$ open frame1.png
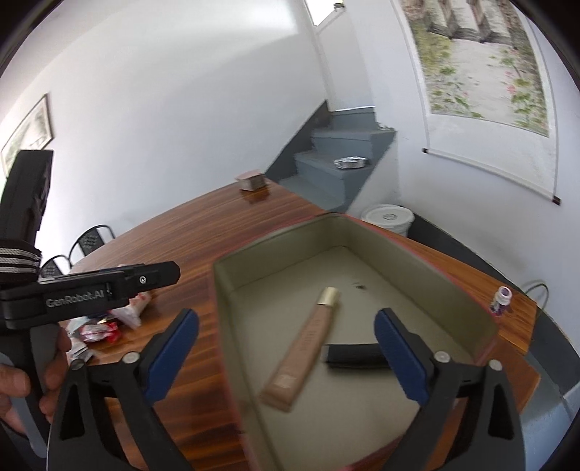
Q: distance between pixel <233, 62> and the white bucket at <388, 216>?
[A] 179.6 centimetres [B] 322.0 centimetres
A
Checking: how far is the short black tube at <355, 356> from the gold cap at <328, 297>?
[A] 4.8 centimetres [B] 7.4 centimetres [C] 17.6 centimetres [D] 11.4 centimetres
B
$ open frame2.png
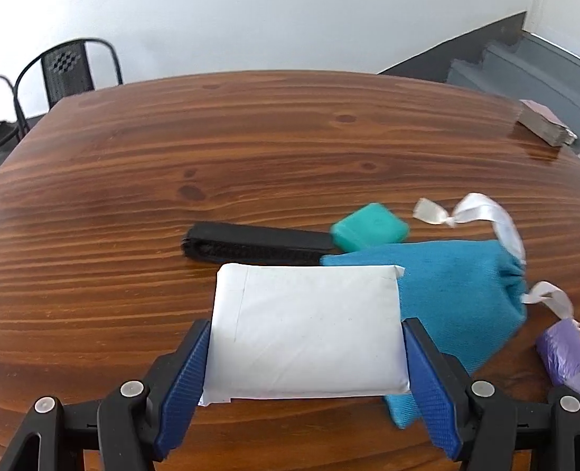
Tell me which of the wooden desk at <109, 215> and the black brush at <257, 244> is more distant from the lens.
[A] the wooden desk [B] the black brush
A
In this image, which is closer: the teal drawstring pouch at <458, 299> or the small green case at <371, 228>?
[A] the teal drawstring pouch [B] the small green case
A
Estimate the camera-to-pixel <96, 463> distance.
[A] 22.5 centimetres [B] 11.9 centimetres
B
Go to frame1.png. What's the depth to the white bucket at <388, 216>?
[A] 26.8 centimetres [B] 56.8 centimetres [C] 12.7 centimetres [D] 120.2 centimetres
D
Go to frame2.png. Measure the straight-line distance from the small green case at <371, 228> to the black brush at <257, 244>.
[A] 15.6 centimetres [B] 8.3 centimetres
B
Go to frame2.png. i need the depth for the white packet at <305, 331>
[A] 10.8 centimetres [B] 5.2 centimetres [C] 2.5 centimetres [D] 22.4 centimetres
A
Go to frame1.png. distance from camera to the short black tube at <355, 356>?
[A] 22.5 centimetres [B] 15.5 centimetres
B
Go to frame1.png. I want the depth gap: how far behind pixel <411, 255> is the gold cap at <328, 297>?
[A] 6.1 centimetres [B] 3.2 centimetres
B
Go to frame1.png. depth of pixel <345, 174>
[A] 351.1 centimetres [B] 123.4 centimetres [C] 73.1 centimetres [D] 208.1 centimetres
B
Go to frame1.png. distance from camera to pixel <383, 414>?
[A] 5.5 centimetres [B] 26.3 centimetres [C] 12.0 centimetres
C
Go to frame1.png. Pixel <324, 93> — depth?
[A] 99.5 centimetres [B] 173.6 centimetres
B
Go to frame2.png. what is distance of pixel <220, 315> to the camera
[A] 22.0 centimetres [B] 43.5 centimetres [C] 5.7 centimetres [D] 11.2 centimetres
D
